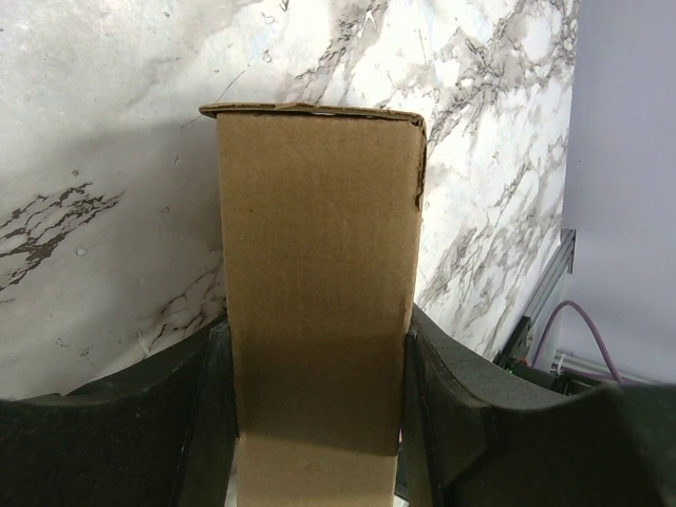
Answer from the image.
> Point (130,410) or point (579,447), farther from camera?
Point (130,410)
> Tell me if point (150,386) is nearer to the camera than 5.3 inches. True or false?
True
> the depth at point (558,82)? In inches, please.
18.5 inches
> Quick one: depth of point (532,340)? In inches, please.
24.6 inches
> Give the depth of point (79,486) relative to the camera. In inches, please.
2.2 inches
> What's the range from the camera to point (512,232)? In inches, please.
17.9 inches
